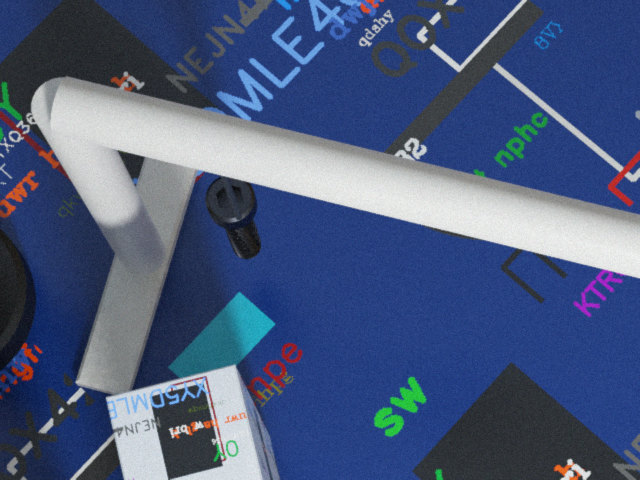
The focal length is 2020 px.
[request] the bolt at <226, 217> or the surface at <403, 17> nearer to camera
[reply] the bolt at <226, 217>
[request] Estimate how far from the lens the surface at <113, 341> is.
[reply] about 44.0 in
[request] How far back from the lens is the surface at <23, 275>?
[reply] about 43.7 in
